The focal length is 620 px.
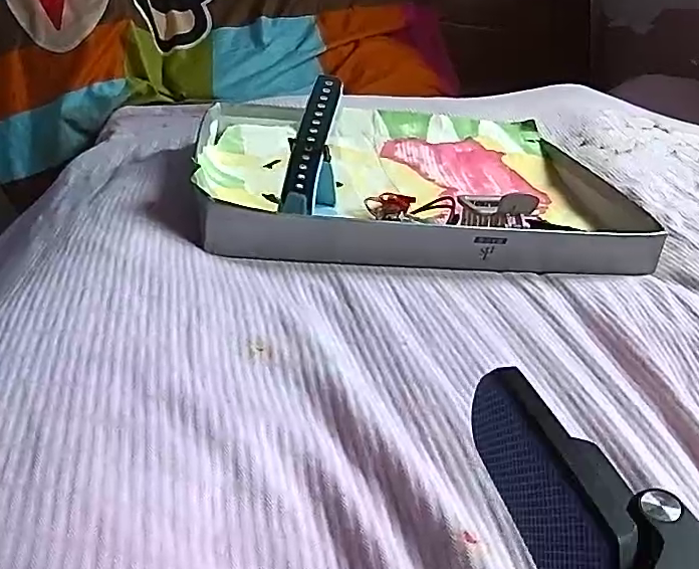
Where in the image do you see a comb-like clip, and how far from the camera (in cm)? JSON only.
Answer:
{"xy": [502, 210], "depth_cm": 40.4}

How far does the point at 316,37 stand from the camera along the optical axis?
4.702ft

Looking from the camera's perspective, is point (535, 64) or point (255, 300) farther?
point (535, 64)

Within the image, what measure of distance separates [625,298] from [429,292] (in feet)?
0.47

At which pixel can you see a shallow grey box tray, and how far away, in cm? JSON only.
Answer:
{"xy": [427, 250], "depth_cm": 38.0}

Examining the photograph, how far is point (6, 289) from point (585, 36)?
2.01 meters

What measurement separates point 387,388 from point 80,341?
13.5cm

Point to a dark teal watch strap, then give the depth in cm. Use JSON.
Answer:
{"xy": [313, 145], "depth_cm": 35.5}

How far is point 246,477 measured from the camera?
0.20m

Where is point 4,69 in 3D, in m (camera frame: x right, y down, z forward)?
(-0.776, -0.481, 1.180)

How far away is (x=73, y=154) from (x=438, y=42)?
1045mm

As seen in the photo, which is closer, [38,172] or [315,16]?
[38,172]

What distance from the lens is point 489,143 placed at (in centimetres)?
60.0

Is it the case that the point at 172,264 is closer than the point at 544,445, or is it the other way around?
the point at 544,445

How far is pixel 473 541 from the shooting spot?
0.20 meters

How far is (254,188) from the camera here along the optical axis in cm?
45.8

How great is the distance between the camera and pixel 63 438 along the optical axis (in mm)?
191

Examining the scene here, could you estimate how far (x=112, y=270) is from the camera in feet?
0.96

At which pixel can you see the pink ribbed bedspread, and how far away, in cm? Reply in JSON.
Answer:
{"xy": [216, 426], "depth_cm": 22.0}

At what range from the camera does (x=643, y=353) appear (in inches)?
12.98

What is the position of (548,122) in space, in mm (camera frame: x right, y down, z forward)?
(244, -183, 693)
